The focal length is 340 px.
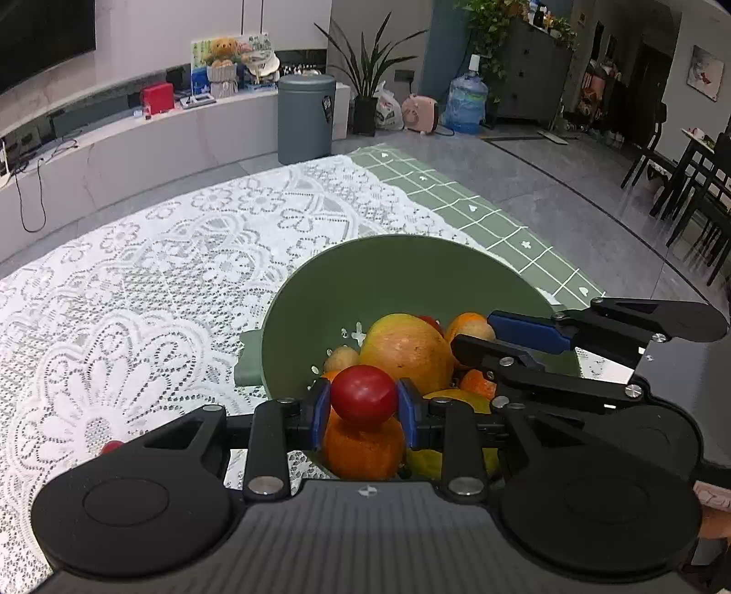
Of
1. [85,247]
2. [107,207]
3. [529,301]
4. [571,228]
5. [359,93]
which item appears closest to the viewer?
[529,301]

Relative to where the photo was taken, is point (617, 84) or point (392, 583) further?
point (617, 84)

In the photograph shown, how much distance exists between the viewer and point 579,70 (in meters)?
2.803

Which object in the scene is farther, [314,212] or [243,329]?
[314,212]

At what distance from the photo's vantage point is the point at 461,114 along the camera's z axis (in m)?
1.962

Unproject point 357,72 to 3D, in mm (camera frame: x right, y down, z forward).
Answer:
(-52, -1252, 1526)

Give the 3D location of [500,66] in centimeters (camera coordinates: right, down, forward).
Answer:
(96.2, -172.5, 187.9)

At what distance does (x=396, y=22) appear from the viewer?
1526 mm

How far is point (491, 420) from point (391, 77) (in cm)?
232.5

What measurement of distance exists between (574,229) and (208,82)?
1.829m

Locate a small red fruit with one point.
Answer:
(111,446)

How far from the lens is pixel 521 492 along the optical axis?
0.177 ft

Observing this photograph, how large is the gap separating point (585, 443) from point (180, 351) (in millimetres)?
281

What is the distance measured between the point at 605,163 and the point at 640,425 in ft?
11.438

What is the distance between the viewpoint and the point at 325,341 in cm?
25.7

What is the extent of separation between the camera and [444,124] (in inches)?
81.97

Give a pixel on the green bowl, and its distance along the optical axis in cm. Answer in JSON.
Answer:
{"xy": [393, 270], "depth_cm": 26.4}

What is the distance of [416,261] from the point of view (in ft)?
0.865

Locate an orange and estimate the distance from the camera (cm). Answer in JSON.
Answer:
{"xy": [362, 446], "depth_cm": 15.5}

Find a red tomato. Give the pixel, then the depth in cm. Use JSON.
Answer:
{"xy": [362, 396], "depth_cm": 13.9}

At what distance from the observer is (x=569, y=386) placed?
115 millimetres

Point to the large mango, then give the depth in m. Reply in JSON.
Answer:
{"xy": [405, 350], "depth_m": 0.211}
